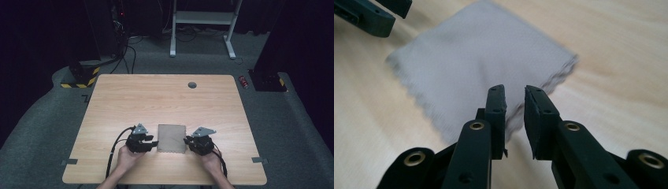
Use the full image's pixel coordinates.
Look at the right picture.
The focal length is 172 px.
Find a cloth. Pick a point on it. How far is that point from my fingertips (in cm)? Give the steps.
Where the fingertips would meet: at (514, 107), depth ≈ 11.2 cm
Cloth: at (479, 66), depth ≈ 16.1 cm
Ahead = object depth − fingertip depth = 16.1 − 11.2 = 4.9 cm
Right of the fingertips ≈ -2.9 cm
Down from the fingertips ≈ -3.5 cm
Total distance = √(ahead² + right² + down²) = √(4.9² + (-2.9)² + (-3.5)²) = 6.7 cm
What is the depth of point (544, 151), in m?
0.076
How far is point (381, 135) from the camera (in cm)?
13.1
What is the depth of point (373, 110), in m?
0.142
